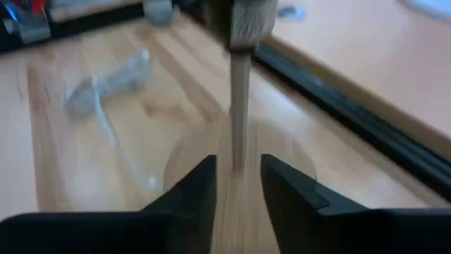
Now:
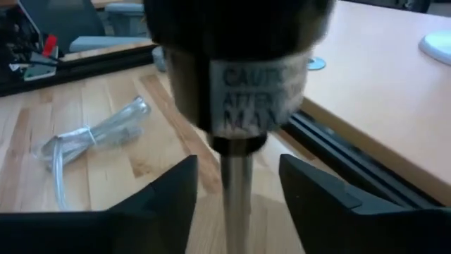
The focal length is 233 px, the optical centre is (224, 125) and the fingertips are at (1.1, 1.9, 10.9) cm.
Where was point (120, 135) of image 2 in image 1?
[128, 84]
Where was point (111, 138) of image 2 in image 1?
[121, 87]
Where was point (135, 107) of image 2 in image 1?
[140, 60]
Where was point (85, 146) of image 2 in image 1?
[101, 95]
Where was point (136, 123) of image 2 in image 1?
[142, 74]
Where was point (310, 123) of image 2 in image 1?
[294, 67]
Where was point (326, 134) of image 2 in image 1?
[310, 78]
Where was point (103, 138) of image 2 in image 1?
[114, 88]
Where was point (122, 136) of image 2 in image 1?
[130, 85]
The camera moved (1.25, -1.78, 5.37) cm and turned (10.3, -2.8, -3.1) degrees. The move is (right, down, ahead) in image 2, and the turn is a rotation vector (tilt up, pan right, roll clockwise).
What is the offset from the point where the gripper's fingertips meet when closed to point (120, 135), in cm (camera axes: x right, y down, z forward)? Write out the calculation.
Match in image 1: (128, 84)
Lens distortion: small
Corrected for the turn = (128, 84) rotated by (-10.3, 2.8, 3.1) degrees = (144, 122)
Disparity in x = 144 - 120 = 24 px
Pixels from centre = 144 - 224 = -80 px
Depth = (focal length * move right - pixels from centre * move ahead) / disparity = (233 * 1.25 - (-80) * 5.37) / 24 = (291.25 - (-429.6)) / 24 = 720.85 / 24 = 30.0 cm
Right of the camera ~ -13.6 cm
Down from the camera ~ 1.3 cm
Offset = (right, down, depth) - fingertips = (-13.6, 1.3, 30.0) - (1.1, 1.9, 10.9) = (-14.7, -0.6, 19.1) cm
Would closing now pinch that exact spot? no
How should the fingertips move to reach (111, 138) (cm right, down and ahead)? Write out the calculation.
Match in image 1: (121, 87)
Lens distortion: small
Corrected for the turn = (121, 87) rotated by (-10.3, 2.8, 3.1) degrees = (137, 125)
Disparity in x = 137 - 111 = 26 px
Pixels from centre = 137 - 224 = -87 px
Depth = (focal length * move right - pixels from centre * move ahead) / disparity = (233 * 1.25 - (-87) * 5.37) / 26 = (291.25 - (-467.19)) / 26 = 758.44 / 26 = 29.2 cm
Right of the camera = (x - centre x) * depth / focal length = (111 - 224) * 29.2 / 233 = -14.2 cm
Down from the camera = (y - centre y) * depth / focal length = (138 - 125) * 29.2 / 233 = 1.6 cm
Offset = (right, down, depth) - fingertips = (-14.2, 1.6, 29.2) - (1.1, 1.9, 10.9) = (-15.3, -0.3, 18.3) cm
Would closing now pinch that exact spot? no
